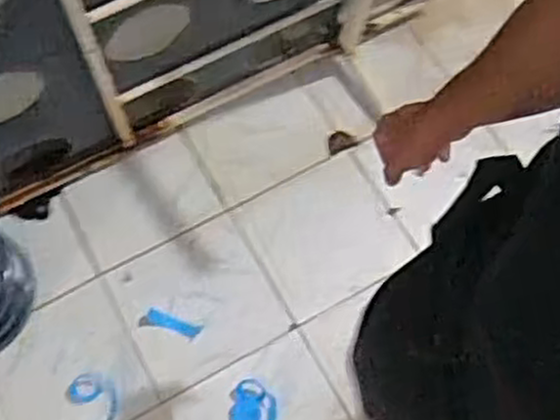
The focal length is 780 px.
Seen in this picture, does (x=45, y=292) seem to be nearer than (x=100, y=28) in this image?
No

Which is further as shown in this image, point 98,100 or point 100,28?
point 98,100

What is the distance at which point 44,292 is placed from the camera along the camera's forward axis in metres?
1.550

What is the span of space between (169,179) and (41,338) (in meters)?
0.423

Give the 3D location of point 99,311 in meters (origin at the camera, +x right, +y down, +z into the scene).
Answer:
(-0.354, 0.198, 1.536)

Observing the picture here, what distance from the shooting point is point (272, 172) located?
1.675m

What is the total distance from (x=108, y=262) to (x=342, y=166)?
0.535 metres

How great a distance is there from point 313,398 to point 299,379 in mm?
43

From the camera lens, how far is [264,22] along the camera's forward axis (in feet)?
4.948

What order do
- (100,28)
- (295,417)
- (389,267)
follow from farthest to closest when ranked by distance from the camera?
(389,267), (295,417), (100,28)

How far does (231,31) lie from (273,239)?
1.410ft

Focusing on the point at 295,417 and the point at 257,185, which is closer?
the point at 295,417

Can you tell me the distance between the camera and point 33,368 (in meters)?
1.480

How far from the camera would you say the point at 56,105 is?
142.7 centimetres

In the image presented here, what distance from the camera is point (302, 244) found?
1613mm

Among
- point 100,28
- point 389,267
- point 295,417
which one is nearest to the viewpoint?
point 100,28

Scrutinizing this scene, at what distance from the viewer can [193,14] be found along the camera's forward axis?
1346mm

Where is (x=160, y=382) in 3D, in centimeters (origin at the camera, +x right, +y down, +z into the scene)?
(-22.5, 32.6, 148.2)

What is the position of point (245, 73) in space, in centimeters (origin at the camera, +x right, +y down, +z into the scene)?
(-7.3, -29.3, 167.1)

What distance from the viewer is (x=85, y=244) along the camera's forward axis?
1.625 metres

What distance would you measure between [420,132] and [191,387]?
0.895 metres

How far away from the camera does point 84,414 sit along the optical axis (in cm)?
145.6

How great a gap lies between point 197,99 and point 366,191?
41.0 cm
